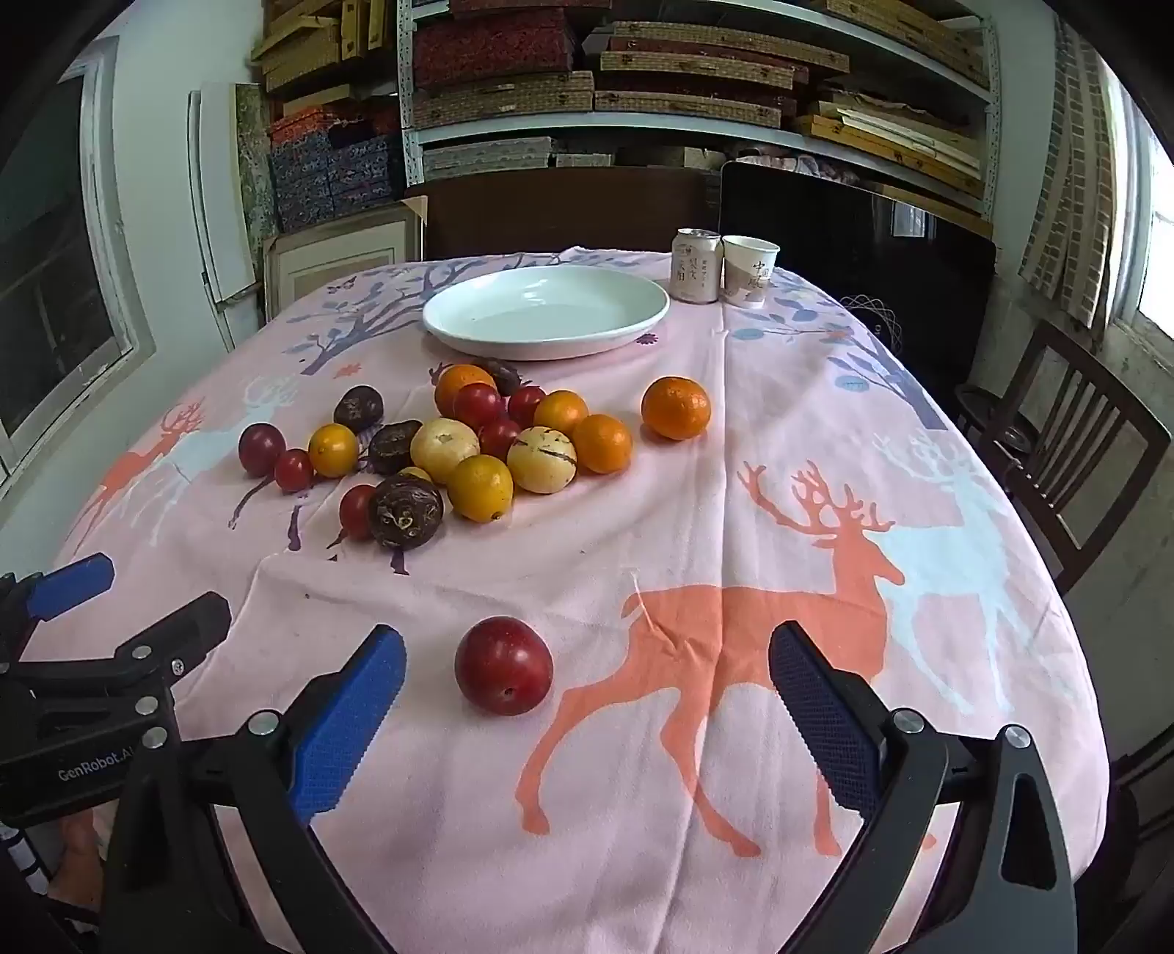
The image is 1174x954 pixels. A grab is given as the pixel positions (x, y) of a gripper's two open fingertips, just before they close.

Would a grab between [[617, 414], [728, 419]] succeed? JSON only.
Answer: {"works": true}

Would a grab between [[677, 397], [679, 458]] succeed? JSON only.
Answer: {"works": true}

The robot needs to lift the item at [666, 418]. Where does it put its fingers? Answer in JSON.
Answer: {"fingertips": [[624, 401], [729, 451]]}

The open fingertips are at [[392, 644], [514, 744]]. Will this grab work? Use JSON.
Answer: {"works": false, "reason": "slips"}

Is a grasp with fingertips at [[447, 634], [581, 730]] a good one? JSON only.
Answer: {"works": true}

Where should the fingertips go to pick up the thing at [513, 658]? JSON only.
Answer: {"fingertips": [[440, 703], [576, 655]]}

